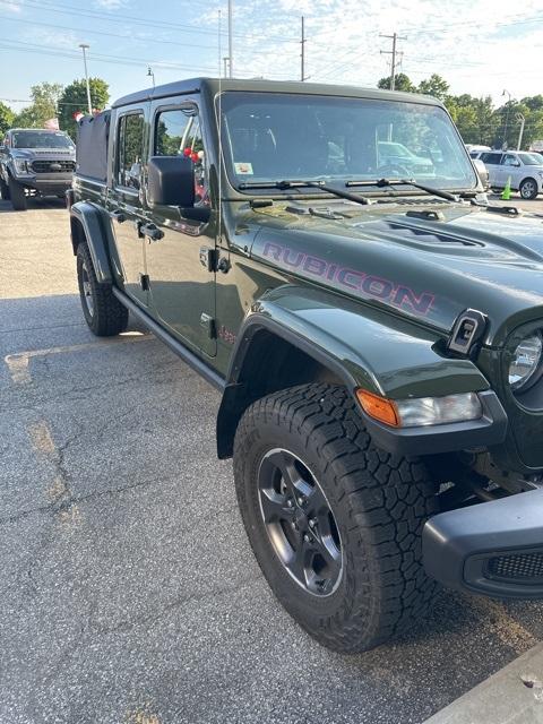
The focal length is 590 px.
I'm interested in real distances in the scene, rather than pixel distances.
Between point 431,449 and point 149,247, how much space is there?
269cm

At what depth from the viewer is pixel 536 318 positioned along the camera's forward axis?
5.44ft

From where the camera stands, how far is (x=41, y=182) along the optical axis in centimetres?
1456

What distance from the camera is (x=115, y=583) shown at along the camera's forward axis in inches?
94.4

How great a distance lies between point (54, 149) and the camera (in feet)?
49.5

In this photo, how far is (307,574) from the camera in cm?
213

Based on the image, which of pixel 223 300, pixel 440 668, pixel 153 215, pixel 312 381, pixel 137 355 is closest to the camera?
pixel 440 668

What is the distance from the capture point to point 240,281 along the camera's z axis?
8.81 feet

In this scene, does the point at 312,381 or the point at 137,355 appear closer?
the point at 312,381

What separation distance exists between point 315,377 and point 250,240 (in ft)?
2.20

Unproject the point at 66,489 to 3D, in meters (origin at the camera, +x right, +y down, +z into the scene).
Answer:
(-1.06, 0.66, 3.08)

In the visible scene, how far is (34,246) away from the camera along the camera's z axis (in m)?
10.2

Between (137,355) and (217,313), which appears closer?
(217,313)

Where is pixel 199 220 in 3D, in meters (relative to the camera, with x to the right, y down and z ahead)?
(-0.35, -0.68, 2.86)

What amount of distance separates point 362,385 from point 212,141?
1.71 meters

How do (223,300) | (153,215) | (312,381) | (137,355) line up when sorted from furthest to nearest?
(137,355) → (153,215) → (223,300) → (312,381)

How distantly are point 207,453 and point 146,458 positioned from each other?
348 millimetres

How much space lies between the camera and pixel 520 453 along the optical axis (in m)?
1.68

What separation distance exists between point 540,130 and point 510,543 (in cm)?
8886

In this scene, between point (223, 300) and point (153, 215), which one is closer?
point (223, 300)

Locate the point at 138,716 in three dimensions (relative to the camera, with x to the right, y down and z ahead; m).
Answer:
(-0.41, 1.09, 1.83)

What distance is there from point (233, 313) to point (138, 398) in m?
1.66

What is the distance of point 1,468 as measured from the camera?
327 cm
